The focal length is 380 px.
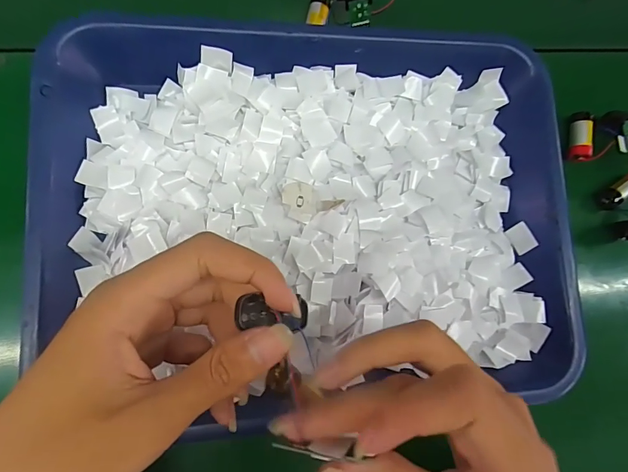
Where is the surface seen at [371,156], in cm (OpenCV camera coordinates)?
(4.0, -5.5, 26.8)

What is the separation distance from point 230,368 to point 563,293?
23.0 centimetres

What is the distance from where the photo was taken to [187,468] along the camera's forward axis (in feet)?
0.878

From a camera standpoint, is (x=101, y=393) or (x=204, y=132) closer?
(x=101, y=393)

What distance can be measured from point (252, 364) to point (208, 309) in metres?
0.051

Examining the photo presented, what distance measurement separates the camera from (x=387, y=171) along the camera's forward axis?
0.269 m

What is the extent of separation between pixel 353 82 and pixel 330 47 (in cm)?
3.0

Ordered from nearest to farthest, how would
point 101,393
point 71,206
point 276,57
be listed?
point 101,393, point 71,206, point 276,57

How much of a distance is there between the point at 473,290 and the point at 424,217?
0.204 ft

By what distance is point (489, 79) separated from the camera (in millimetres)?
289

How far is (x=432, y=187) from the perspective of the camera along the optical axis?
0.892 feet

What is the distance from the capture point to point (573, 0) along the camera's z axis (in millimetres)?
354

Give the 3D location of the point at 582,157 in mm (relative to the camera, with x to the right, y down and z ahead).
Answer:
(212, -61, 301)

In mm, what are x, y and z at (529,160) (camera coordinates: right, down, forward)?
(156, -55, 276)

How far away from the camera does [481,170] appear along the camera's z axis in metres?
0.279

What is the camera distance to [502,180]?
0.290m

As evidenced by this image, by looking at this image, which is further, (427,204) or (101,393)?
(427,204)

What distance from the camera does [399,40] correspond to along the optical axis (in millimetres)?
262

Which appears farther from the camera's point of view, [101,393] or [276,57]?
[276,57]

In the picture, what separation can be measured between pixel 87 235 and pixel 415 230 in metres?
0.210

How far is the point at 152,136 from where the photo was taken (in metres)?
0.247

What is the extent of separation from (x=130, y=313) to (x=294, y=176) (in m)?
0.143

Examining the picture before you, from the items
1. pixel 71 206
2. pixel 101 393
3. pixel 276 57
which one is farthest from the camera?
pixel 276 57
